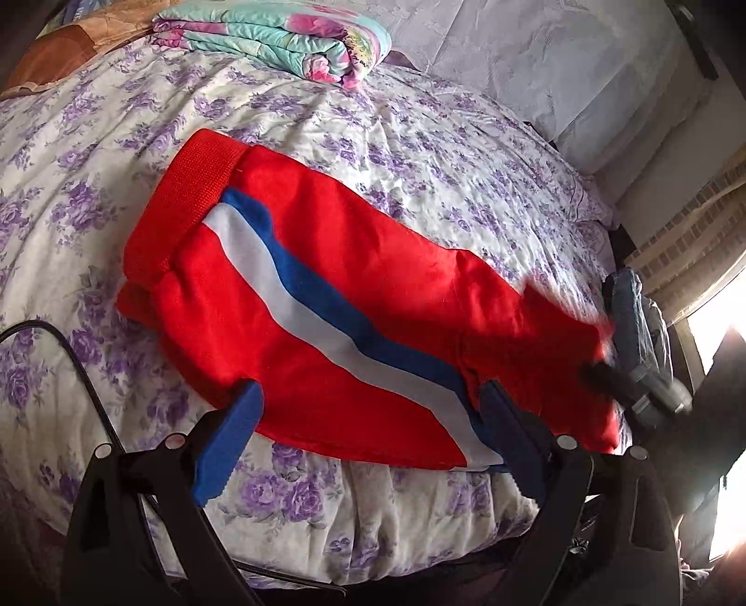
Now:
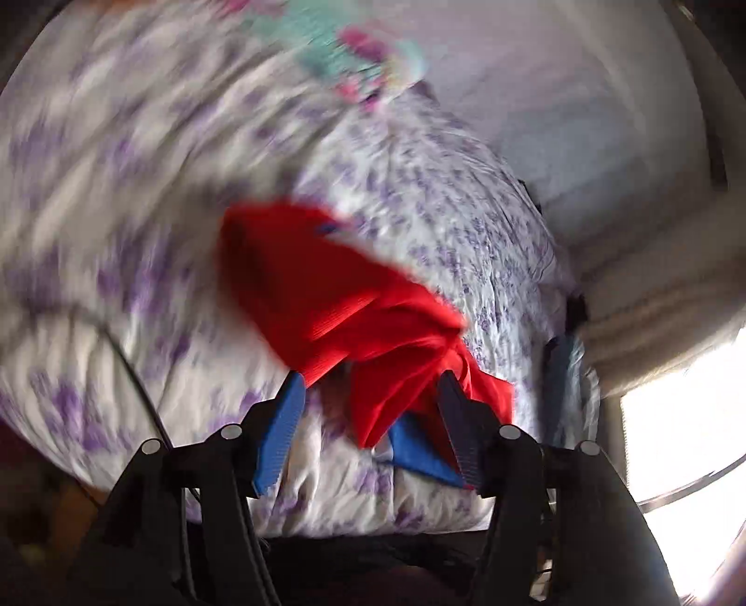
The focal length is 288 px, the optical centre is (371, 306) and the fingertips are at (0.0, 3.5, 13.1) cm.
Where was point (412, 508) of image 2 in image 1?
[516, 513]
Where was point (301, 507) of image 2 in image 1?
[386, 552]
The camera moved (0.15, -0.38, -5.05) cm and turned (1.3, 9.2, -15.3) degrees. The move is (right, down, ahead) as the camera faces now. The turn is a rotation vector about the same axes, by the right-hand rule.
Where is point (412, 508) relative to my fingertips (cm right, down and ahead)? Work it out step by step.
In image 1: (516, 513)
Lens distortion: too large to triangulate
Depth by eye ≈ 22.3 cm
Right of the camera ≈ 3.9 cm
Down from the camera ≈ 19.3 cm
From the fingertips = (right, down, depth) − fingertips = (3.9, 19.3, 22.3) − (0.0, 3.5, 13.1) = (3.9, 15.8, 9.2) cm
Between the fingers? no
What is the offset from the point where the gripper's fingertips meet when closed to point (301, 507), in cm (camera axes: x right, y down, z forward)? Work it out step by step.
In image 1: (386, 552)
Lens distortion: too large to triangulate
Depth by eye ≈ 16.4 cm
Right of the camera ≈ -4.9 cm
Down from the camera ≈ 14.3 cm
From the fingertips = (right, down, depth) − fingertips = (-4.9, 14.3, 16.4) − (0.0, 3.5, 13.1) = (-4.9, 10.8, 3.3) cm
Between the fingers? no
